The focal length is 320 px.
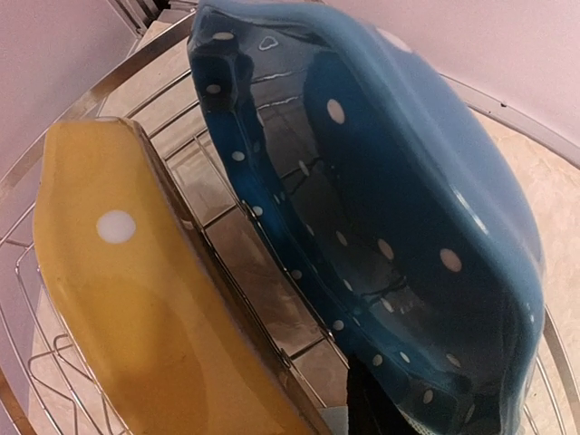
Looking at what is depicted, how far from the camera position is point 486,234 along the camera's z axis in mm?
46

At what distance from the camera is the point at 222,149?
18.2cm

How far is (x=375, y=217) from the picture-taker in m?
0.090

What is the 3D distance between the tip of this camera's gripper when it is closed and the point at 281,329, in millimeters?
141

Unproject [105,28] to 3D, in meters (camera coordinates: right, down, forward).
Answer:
(-0.198, -0.202, 0.260)

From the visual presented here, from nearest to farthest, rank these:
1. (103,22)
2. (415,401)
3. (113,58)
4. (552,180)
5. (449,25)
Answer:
(415,401) → (449,25) → (552,180) → (103,22) → (113,58)

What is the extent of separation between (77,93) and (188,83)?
13.2 cm

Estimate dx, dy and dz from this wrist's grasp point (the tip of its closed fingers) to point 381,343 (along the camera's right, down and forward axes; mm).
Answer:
(45, 12, 55)

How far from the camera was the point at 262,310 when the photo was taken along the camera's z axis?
23.4 centimetres

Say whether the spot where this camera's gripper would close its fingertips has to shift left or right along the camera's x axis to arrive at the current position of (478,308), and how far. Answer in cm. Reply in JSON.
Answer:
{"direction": "right", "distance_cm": 4.1}

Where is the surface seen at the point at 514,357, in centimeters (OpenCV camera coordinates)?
(4.9, 3.0, 5.3)

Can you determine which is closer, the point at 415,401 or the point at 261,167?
the point at 415,401

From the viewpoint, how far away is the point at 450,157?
0.152ft

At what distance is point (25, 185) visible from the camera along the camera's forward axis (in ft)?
0.782

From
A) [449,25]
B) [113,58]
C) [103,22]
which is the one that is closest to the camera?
[449,25]

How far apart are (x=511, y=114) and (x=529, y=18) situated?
0.393 ft

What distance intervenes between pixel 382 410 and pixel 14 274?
1.184 ft

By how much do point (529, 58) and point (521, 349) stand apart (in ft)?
0.816

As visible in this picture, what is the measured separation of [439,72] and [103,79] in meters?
0.278

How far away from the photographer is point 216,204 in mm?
244

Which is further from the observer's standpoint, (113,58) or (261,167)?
(113,58)

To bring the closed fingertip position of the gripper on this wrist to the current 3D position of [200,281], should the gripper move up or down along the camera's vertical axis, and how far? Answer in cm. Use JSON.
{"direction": "up", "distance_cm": 3.9}

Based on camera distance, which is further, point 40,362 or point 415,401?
point 40,362

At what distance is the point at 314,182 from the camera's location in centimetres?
12.0

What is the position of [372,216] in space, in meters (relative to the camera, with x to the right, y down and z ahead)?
(0.024, -0.001, 0.092)

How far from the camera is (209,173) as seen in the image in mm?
247

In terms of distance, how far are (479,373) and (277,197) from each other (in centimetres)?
13.3
